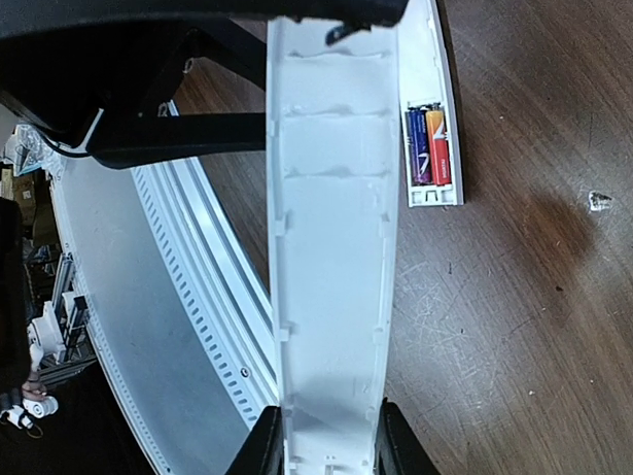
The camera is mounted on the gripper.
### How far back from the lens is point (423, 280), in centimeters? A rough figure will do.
22 cm

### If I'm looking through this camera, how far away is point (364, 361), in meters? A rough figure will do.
0.08 m

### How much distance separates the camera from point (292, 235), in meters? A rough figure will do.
0.08 m

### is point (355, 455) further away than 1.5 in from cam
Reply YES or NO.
YES

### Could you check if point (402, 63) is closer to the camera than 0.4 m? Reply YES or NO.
YES

